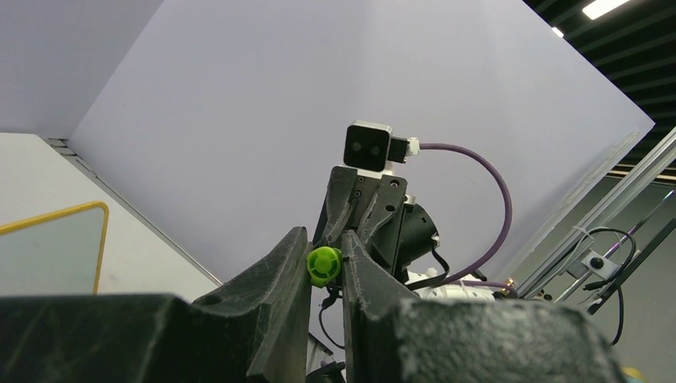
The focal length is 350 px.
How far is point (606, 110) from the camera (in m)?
0.751
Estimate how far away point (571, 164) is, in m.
0.762
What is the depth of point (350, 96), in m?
0.776
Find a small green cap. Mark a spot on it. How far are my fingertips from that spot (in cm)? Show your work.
Where the fingertips would meet: pixel (324, 235), depth ≈ 14.9 cm
Small green cap: pixel (324, 257), depth ≈ 12.4 cm
Forward = object depth − fingertip depth = 12.4 − 14.9 = -2.5 cm
Right of the fingertips ≈ 0.1 cm
Down from the fingertips ≈ 0.5 cm
Straight-line distance = √(forward² + right² + down²) = √((-2.5)² + 0.1² + 0.5²) = 2.6 cm
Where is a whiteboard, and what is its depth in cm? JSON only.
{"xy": [53, 243], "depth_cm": 31.1}
